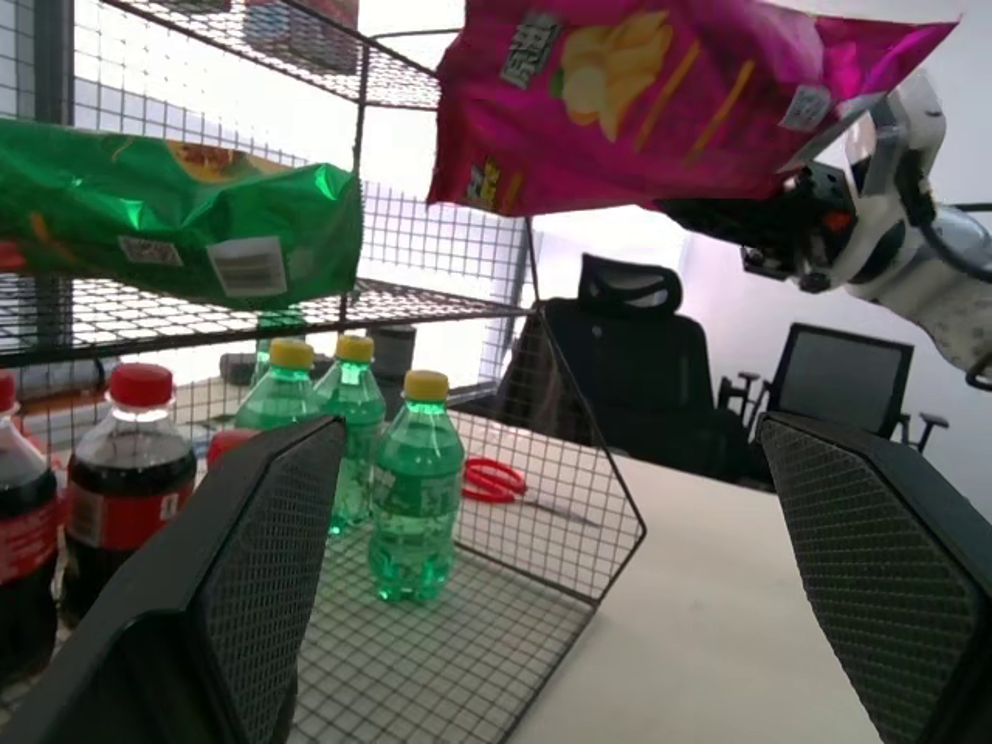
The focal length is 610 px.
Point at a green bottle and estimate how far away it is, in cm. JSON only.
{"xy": [422, 453], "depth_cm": 39.4}
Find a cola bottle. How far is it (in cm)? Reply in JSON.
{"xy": [132, 468], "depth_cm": 30.9}
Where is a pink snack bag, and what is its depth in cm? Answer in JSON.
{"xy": [583, 104], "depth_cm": 22.4}
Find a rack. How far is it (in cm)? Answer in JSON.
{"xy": [470, 662], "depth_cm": 37.2}
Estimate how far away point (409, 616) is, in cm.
40.8
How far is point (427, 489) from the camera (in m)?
0.397
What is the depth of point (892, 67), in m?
0.218
